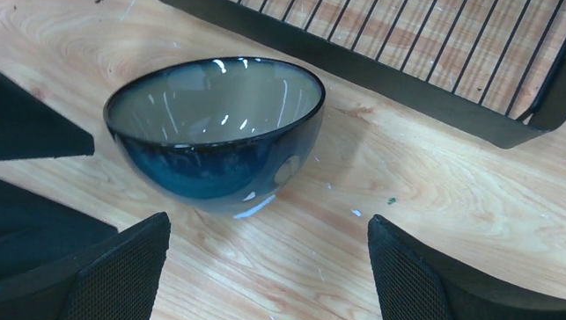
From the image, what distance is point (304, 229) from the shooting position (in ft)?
0.868

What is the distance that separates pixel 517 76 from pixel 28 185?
14.80 inches

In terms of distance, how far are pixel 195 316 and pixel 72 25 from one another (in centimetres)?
25.8

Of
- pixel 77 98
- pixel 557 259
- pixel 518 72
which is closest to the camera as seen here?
pixel 557 259

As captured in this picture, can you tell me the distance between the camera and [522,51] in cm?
26.2

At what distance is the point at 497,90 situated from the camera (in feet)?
0.852

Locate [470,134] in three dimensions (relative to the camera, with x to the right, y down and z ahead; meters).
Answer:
(0.119, -0.016, 0.239)

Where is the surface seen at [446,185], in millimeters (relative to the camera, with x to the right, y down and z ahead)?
(111, 18, 255)

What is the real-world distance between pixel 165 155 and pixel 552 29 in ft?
0.883

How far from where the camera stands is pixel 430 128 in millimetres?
263

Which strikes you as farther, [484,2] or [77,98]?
[77,98]

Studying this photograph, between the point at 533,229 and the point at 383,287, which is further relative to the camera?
the point at 533,229

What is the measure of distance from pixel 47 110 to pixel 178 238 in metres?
0.122

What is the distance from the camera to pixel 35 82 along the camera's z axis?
31.6cm

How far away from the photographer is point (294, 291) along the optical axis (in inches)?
10.18

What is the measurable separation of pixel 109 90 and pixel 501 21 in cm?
29.8

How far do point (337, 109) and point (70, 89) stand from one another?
217 mm

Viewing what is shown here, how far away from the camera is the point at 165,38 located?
0.304 meters

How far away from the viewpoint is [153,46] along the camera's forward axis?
0.305 meters

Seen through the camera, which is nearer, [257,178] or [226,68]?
[257,178]

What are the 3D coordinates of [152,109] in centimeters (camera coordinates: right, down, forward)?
(-8.0, -3.1, 23.2)

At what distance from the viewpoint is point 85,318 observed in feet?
0.284

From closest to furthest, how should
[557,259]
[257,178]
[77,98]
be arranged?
[257,178]
[557,259]
[77,98]
